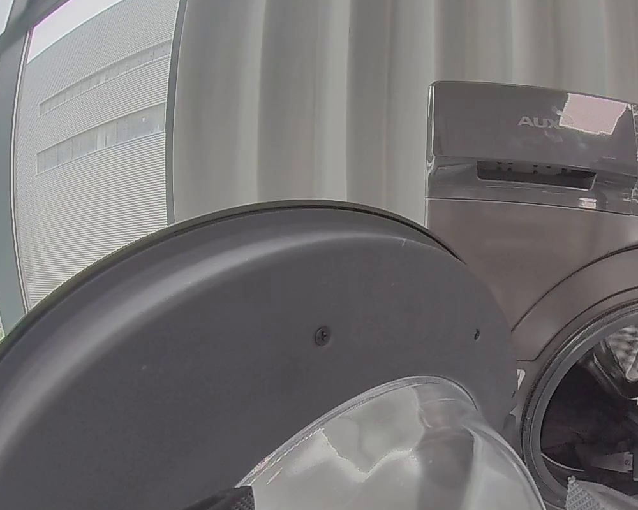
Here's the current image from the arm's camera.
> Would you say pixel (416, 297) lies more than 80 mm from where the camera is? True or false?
true
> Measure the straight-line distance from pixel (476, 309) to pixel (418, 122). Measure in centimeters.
Just about 62.1 cm.
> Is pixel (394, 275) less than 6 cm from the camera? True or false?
false
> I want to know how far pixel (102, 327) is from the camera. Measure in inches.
Roughly 3.4 in.
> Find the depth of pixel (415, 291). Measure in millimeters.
Depth: 155 mm.
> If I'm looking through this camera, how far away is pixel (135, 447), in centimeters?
That's 8.4 cm.
